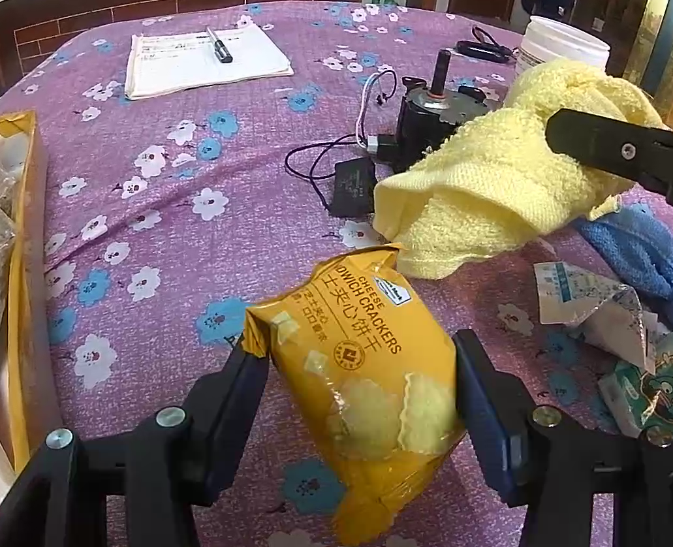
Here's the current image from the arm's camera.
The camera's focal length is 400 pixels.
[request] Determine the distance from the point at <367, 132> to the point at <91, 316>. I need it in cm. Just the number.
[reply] 23.1
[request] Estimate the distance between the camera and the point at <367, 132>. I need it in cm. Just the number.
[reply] 29.4
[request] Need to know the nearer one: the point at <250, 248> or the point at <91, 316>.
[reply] point at <91, 316>
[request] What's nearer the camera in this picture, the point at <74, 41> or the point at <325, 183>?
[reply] point at <325, 183>
